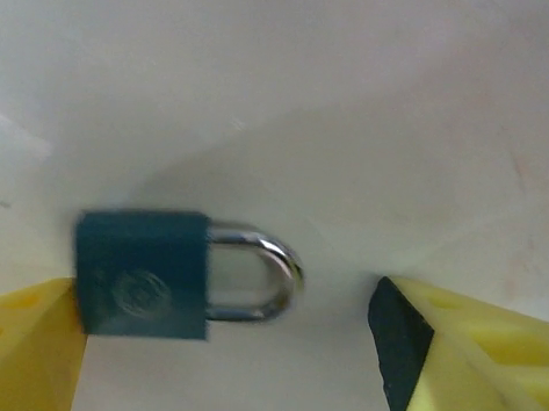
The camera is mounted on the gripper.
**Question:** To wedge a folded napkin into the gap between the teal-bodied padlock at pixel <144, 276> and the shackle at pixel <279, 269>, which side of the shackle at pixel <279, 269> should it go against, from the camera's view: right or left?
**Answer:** Left

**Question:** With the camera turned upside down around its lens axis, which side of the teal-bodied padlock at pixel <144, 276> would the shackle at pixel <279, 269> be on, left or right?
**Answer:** Left

